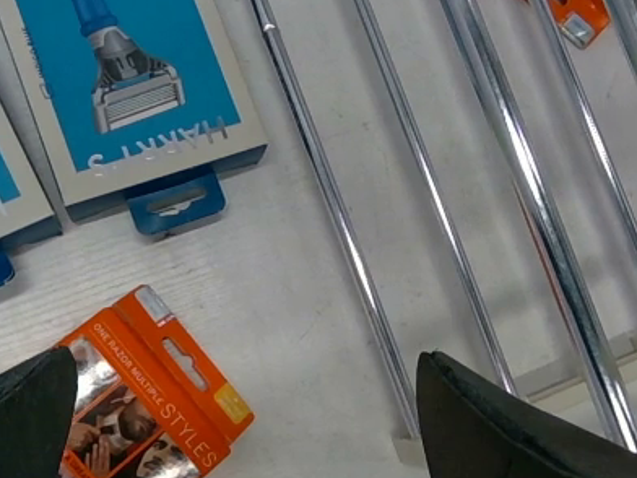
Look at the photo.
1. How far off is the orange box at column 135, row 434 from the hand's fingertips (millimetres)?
187mm
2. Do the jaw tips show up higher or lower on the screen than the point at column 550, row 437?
higher
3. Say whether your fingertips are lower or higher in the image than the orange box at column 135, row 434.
higher
